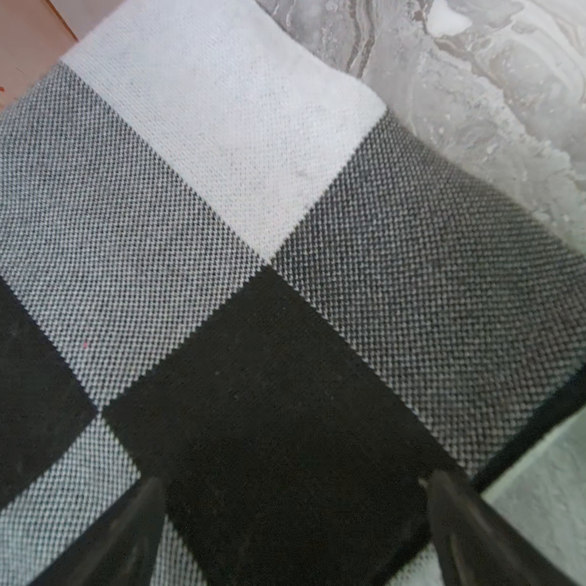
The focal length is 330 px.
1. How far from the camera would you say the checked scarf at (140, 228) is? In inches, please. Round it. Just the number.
5
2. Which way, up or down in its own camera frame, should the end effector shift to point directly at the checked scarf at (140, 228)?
up
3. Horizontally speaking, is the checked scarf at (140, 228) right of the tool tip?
No
